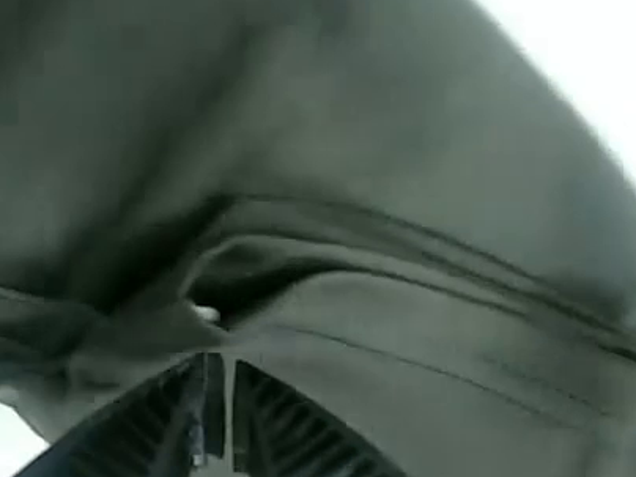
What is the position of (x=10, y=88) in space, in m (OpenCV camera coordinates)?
(-0.061, -0.030, 0.139)

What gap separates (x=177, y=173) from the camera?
14.8cm

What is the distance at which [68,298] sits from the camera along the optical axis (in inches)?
5.94

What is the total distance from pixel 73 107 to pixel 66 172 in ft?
0.04

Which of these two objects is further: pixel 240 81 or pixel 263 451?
pixel 240 81

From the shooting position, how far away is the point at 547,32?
0.16 meters

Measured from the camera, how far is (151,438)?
0.342ft

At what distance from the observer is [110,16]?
14.0 cm

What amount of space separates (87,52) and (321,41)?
47 millimetres

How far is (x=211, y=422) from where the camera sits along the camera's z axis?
12.1 cm

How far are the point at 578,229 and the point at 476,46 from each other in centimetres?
4.8

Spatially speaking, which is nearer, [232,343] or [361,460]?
[361,460]

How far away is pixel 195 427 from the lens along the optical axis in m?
0.12

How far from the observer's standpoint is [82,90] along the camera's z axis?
14.2 centimetres

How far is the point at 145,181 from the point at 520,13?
0.09 m

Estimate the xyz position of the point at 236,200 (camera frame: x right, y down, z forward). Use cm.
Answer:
(-1.7, -0.8, 15.1)

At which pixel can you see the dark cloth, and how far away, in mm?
(262, 260), 150 mm
